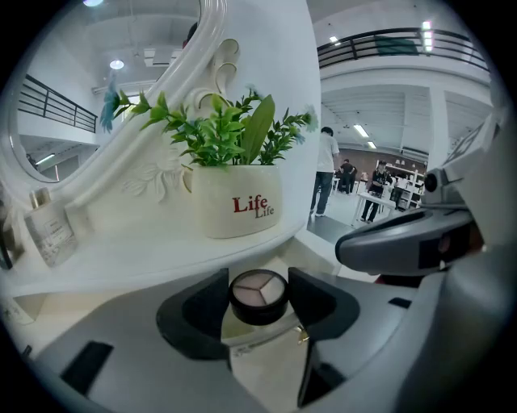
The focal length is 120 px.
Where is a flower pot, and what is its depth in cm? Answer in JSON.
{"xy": [237, 201], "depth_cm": 11.9}
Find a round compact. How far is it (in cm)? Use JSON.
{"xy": [259, 297], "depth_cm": 7.9}
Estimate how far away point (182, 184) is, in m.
0.176
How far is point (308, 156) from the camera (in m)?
0.399
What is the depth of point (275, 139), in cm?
13.9
